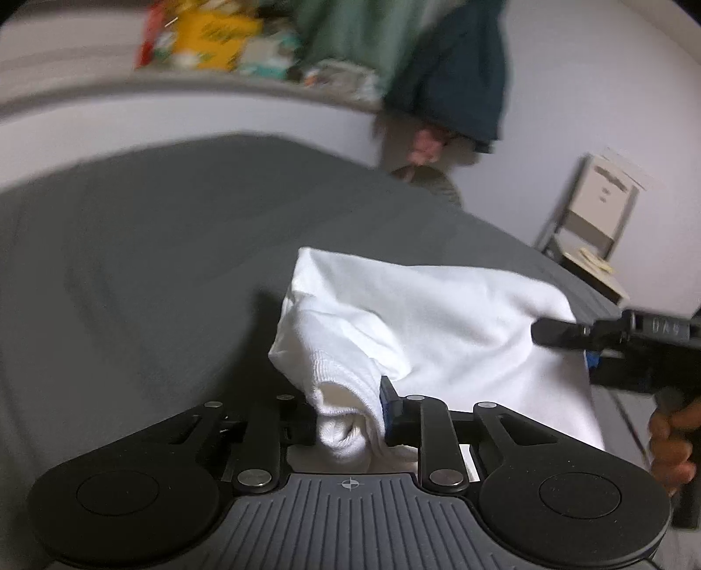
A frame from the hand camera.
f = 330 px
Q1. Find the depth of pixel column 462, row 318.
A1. ~201 mm.

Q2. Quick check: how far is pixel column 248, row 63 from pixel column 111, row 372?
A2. ~1195 mm.

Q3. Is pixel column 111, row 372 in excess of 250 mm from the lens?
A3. No.

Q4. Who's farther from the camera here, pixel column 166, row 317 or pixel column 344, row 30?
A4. Pixel column 344, row 30.

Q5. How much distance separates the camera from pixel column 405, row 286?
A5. ~205 mm.

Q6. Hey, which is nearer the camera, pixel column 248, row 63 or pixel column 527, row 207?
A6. Pixel column 248, row 63.

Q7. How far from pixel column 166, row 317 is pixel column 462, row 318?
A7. ~214 mm.

